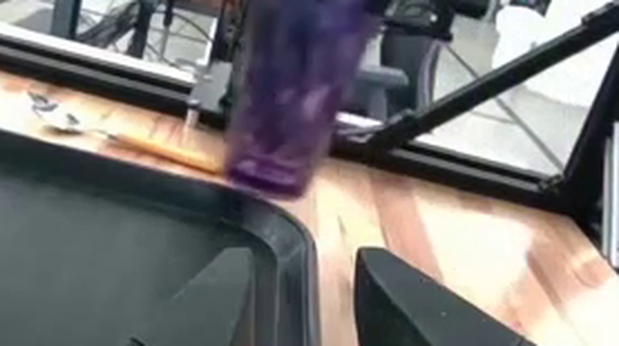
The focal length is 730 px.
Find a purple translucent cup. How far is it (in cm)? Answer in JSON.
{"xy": [309, 30], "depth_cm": 45.8}
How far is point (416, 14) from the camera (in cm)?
186.8
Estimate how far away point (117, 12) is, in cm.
237.2
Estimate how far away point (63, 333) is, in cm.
38.2
